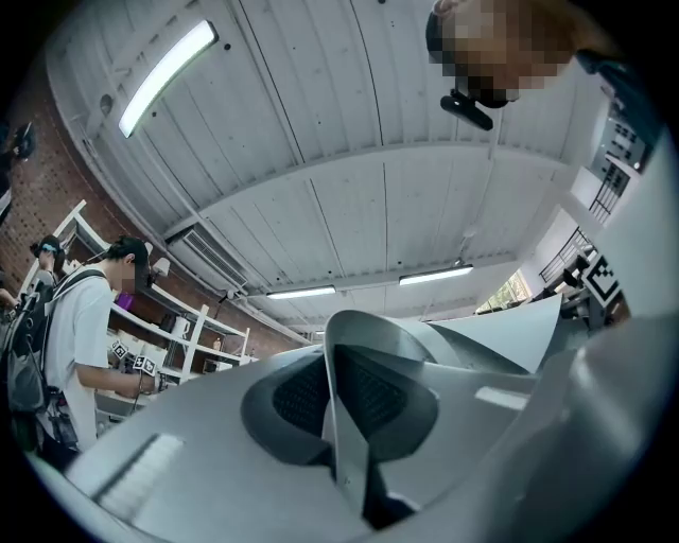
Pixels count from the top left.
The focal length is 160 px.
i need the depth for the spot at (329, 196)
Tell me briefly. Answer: 164 cm or so.
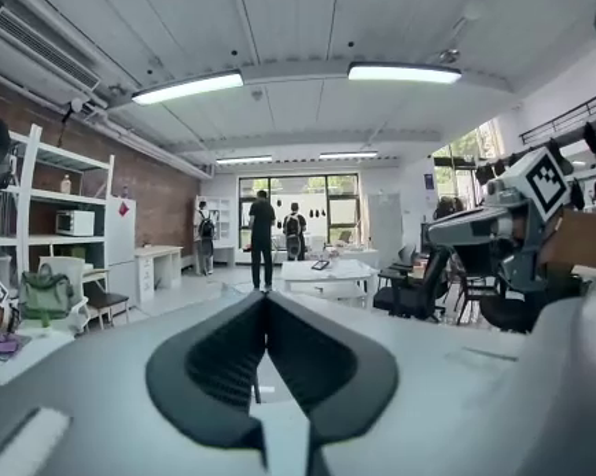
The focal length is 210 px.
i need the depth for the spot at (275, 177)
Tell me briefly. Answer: 541 cm or so.
